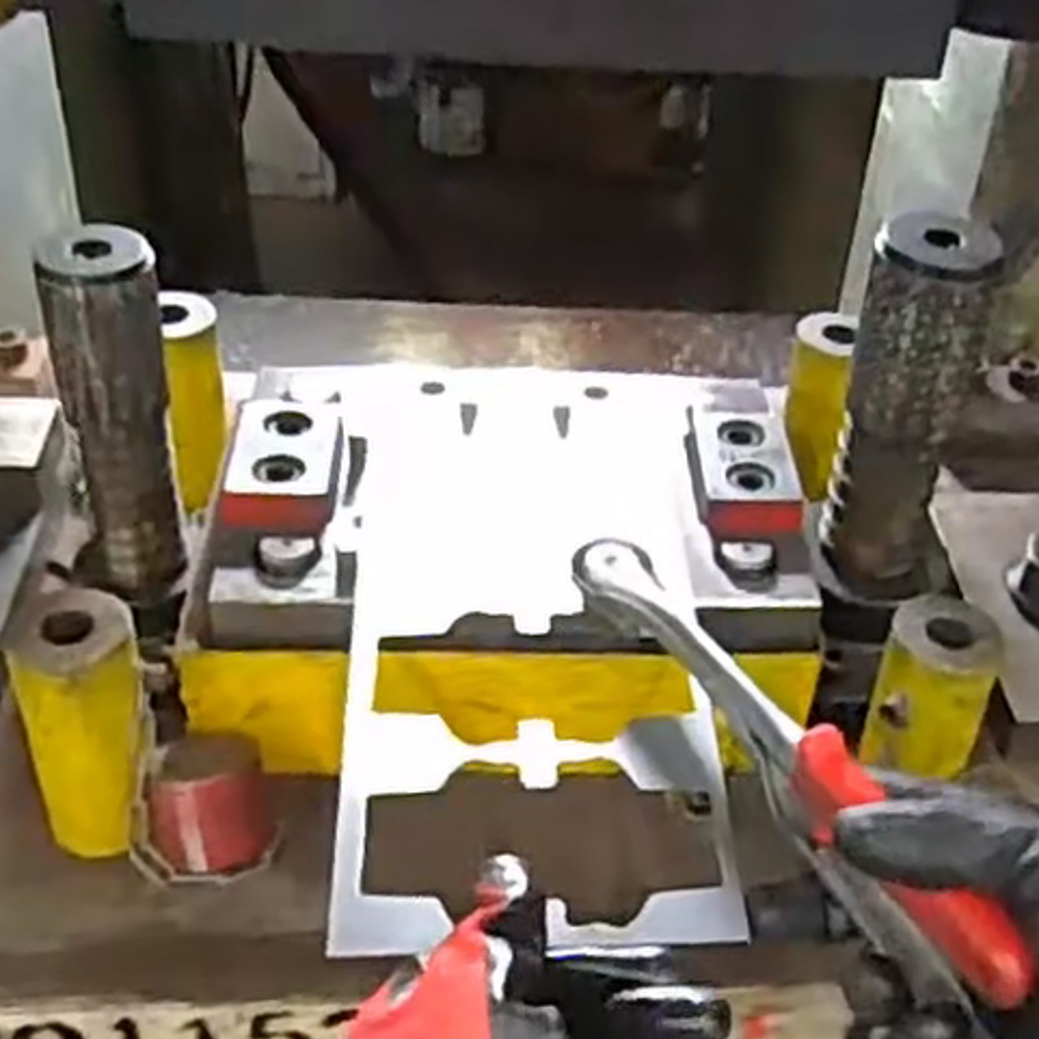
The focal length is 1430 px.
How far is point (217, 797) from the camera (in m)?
0.483
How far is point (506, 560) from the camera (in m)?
0.515
